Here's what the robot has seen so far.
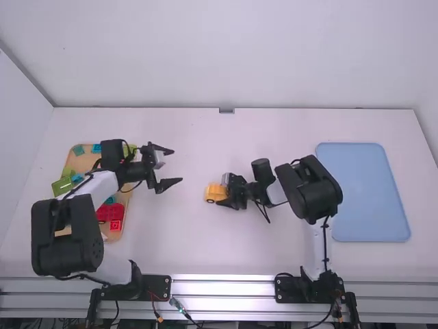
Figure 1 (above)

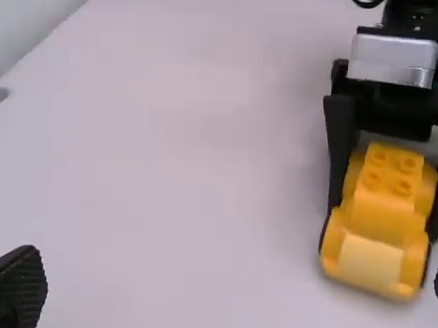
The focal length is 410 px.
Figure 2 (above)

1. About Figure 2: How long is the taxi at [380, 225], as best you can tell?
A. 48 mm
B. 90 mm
B.
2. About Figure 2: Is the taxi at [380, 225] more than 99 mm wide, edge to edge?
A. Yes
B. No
B.
